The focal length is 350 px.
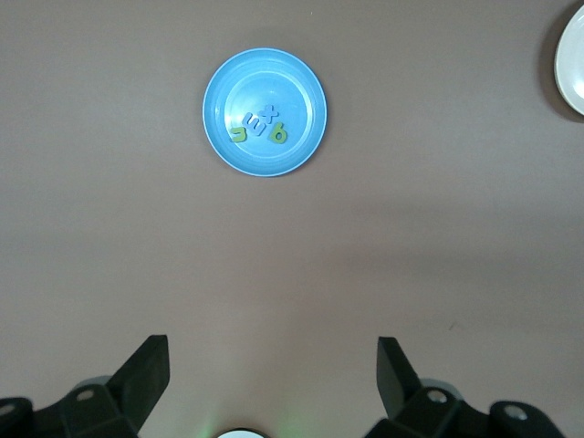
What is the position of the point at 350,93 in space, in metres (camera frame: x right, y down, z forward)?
(0.092, -0.214, 0.583)

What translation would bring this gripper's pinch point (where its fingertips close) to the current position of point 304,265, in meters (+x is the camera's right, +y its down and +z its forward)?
(0.027, 0.015, 0.474)

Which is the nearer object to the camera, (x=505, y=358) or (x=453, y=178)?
(x=453, y=178)

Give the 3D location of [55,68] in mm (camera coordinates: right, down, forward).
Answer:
(-395, -254, 577)

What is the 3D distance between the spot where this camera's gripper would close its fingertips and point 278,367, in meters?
0.556

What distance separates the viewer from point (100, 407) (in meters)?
0.098

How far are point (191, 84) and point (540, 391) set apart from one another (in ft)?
2.825

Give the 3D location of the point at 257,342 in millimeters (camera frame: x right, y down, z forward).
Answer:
(-70, 226, 668)

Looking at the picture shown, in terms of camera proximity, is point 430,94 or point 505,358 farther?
point 505,358

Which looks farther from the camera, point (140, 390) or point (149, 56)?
point (149, 56)

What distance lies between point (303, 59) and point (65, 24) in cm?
38.7

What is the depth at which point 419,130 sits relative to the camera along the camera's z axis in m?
0.593

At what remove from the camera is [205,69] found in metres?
0.577

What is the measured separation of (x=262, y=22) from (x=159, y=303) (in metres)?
0.519

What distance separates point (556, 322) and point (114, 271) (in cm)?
82.5

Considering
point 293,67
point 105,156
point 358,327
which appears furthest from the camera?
point 358,327

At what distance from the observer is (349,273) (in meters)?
0.641

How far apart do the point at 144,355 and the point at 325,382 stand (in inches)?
24.47

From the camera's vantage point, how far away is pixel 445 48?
56.9cm

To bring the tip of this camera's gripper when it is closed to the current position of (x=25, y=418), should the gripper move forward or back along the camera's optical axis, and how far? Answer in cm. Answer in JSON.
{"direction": "back", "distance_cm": 6.8}

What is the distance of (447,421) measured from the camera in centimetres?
9.4

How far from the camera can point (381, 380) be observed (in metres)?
0.144

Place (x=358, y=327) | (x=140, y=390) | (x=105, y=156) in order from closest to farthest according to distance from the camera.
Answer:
(x=140, y=390) → (x=105, y=156) → (x=358, y=327)

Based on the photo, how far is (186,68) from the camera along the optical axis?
1.891 feet

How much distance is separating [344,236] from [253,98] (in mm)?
282

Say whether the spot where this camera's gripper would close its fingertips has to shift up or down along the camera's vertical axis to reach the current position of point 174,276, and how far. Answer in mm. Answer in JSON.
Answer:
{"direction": "down", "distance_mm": 36}

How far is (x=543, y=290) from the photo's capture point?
645 mm
